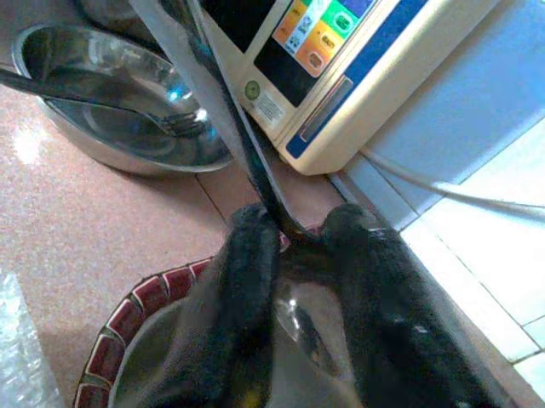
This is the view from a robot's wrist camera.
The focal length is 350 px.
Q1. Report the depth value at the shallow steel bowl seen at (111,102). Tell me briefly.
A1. 25.5 centimetres.

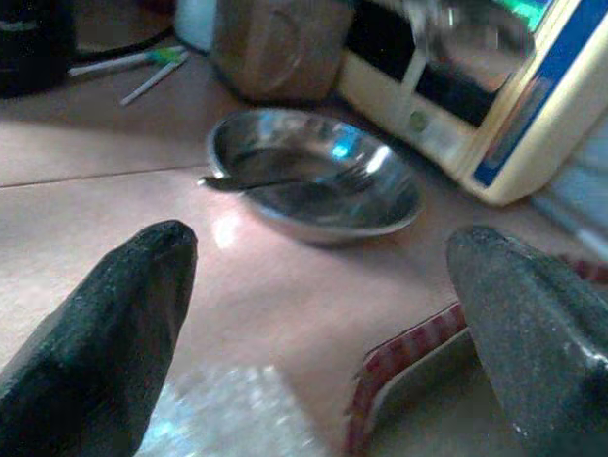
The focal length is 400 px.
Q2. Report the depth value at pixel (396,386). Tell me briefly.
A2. 22.0 centimetres.

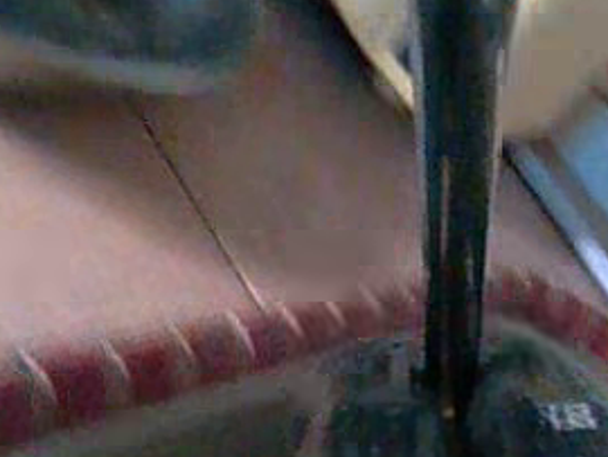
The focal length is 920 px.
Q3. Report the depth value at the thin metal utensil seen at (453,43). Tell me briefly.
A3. 7.0 centimetres.

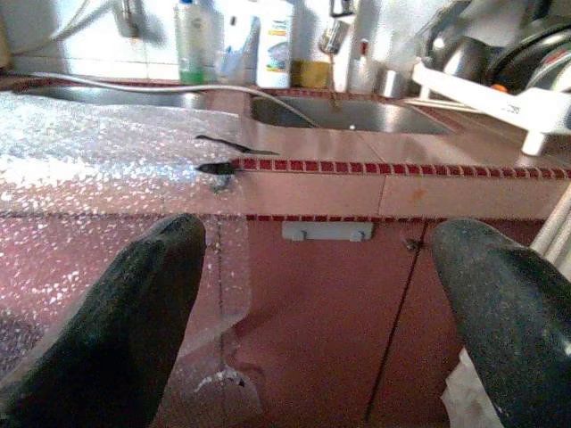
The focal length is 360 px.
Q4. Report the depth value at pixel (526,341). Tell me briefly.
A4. 6.4 centimetres.

